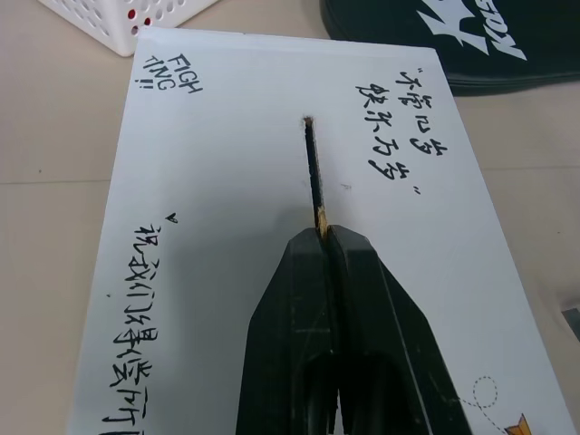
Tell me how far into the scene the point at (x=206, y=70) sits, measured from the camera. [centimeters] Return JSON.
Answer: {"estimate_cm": 14.0}
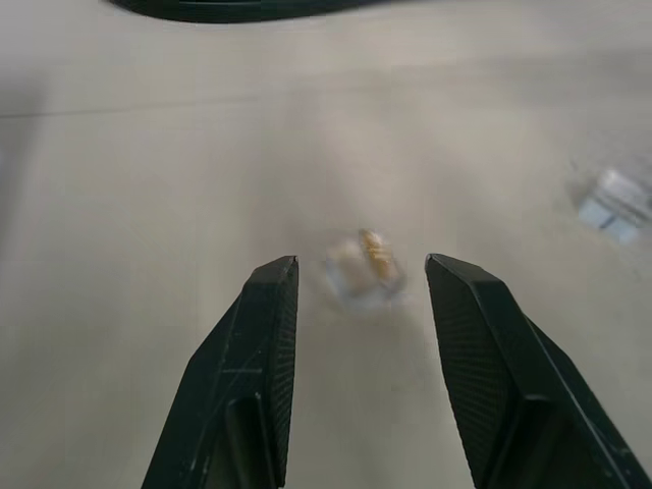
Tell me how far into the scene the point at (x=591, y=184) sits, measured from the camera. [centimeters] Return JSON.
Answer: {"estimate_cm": 23.9}
